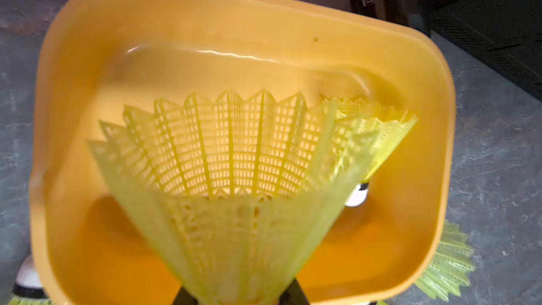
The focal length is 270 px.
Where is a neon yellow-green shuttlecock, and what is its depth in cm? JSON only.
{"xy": [449, 268], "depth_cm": 21.6}
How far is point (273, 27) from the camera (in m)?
0.163
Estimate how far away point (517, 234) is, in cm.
32.3
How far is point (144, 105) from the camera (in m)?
0.184
